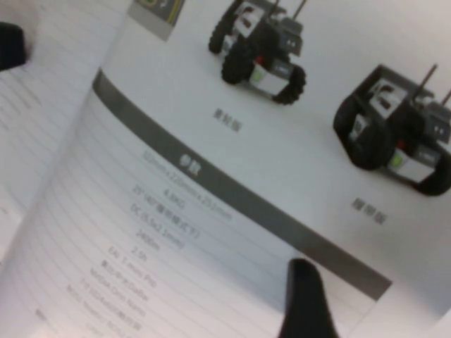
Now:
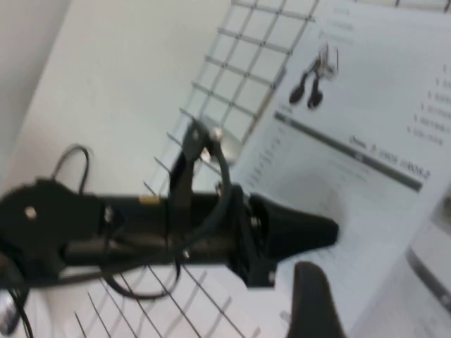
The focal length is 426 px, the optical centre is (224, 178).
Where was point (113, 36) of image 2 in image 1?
out of view
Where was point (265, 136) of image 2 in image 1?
out of view
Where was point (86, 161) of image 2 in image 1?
out of view
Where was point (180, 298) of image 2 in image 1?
out of view
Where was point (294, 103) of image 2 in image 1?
out of view
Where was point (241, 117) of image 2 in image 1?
out of view
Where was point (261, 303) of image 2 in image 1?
out of view
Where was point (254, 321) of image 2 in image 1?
out of view
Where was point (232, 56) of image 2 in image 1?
out of view
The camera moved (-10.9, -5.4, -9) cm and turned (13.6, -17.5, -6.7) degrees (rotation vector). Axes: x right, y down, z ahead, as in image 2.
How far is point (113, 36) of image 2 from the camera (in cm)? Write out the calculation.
Match in image 1: out of view, so can't triangulate
Depth ~ 78.5 cm
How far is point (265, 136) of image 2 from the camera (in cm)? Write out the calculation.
Match in image 1: out of view, so can't triangulate
Depth ~ 46.4 cm
